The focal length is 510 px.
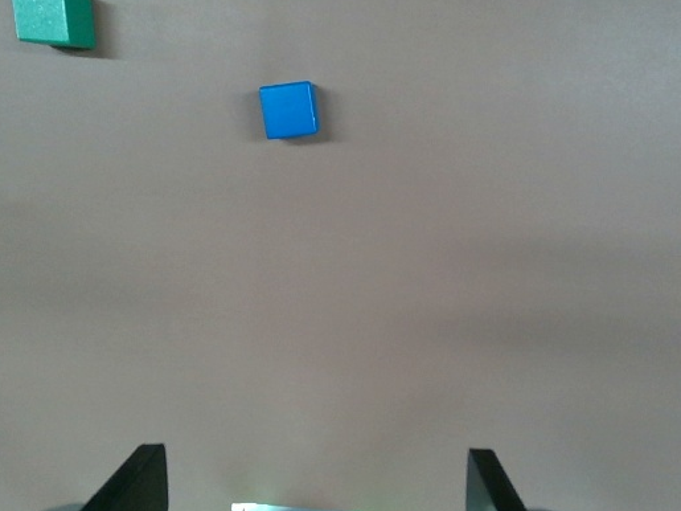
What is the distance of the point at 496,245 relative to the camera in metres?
0.580

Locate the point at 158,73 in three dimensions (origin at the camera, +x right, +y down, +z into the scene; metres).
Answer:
(-0.189, -0.188, 0.541)

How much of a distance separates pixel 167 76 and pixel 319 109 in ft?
0.527

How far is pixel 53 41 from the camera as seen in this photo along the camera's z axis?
487mm

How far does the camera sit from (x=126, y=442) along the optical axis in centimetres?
66.8

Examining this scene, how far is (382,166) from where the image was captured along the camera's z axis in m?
0.560

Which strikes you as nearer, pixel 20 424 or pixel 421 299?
pixel 421 299

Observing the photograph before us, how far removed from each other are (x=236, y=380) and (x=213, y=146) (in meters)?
0.284

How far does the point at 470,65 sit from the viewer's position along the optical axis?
529 millimetres

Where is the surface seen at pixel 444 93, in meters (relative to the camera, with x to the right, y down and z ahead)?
(0.110, -0.169, 0.537)

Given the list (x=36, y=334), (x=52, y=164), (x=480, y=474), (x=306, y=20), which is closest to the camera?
(x=480, y=474)

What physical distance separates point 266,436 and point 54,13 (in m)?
0.516

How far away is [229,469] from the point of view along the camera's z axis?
67.5 cm

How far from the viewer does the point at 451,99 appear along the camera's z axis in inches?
21.21

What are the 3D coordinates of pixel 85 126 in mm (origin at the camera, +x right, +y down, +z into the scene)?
(-272, -138, 557)

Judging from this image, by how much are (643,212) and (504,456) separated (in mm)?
350

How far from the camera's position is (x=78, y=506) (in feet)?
2.305

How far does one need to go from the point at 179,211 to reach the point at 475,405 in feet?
1.411

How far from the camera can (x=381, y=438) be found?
2.150 ft

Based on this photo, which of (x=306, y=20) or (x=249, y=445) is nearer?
(x=306, y=20)

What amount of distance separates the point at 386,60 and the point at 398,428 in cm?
44.0

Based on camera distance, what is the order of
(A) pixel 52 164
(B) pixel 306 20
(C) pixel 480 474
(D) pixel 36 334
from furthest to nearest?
(D) pixel 36 334, (A) pixel 52 164, (B) pixel 306 20, (C) pixel 480 474

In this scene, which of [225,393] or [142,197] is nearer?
[142,197]
